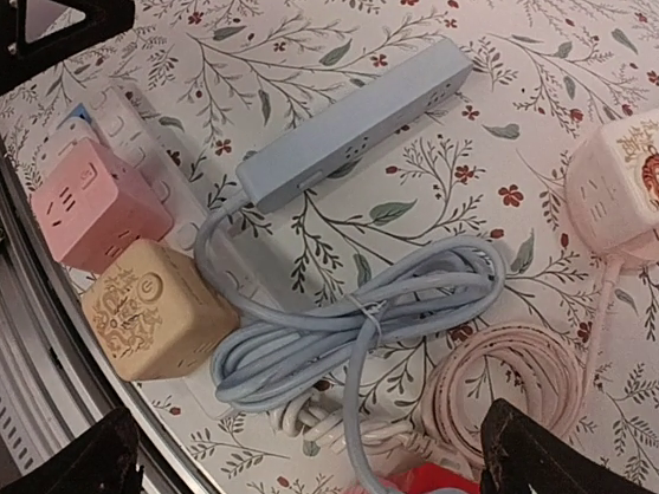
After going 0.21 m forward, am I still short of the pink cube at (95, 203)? No
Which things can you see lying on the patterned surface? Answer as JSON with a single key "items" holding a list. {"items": ["grey-blue power strip", "bundled grey-blue cable", "pink cube with outlet slots", "tan cube with a dragon design", "pale pink cube-shaped outlet block", "coiled pale pink cable", "white power strip", "red object"]}
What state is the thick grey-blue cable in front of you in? bundled and tied
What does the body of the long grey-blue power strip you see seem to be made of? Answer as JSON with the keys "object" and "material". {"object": "power strip", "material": "plastic"}
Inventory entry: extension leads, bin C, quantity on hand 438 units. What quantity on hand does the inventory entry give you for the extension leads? The entry gives 438 units on hand.
